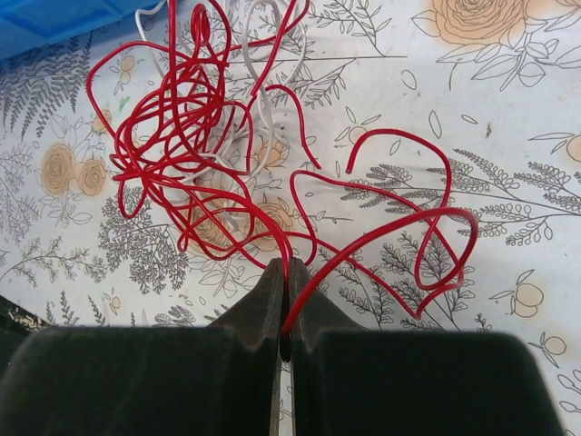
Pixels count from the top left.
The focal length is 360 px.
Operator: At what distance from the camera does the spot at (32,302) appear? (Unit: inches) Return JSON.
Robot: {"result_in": 10.8}
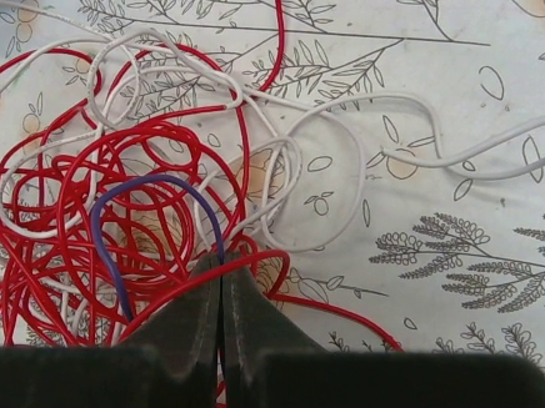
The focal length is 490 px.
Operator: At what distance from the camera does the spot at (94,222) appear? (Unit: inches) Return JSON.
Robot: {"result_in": 5.5}
